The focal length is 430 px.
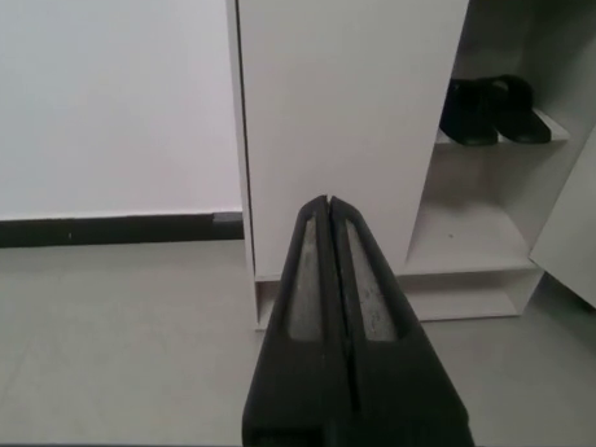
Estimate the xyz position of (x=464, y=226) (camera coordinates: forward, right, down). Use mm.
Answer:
(753, 295, 5)

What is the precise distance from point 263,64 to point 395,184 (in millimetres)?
233

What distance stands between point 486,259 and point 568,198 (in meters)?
0.154

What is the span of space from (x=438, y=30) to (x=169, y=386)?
23.92 inches

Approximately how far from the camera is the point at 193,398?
63.7 cm

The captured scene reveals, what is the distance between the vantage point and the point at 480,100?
2.177ft

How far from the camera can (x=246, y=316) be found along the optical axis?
0.757 metres

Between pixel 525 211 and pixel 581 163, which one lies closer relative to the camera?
pixel 581 163

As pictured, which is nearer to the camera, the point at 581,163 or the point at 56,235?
the point at 581,163

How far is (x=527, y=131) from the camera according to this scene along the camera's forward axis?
592 millimetres

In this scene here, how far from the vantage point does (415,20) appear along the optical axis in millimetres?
428

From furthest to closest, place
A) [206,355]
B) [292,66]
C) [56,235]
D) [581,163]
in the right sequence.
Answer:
[56,235], [206,355], [581,163], [292,66]

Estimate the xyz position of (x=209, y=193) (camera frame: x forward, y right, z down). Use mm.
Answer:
(842, -176, -59)

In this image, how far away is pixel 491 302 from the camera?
775 millimetres

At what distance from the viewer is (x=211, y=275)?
2.707 feet

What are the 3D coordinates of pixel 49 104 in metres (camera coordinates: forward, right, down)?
(0.705, -0.415, -0.199)

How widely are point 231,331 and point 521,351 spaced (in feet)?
1.643

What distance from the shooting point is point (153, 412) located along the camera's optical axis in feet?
2.026

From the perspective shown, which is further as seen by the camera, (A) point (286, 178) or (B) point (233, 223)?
(B) point (233, 223)

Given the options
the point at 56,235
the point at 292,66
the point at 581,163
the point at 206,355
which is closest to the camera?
the point at 292,66

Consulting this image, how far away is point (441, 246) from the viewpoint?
0.715 metres

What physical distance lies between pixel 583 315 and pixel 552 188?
0.292 meters

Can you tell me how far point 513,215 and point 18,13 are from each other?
0.860m
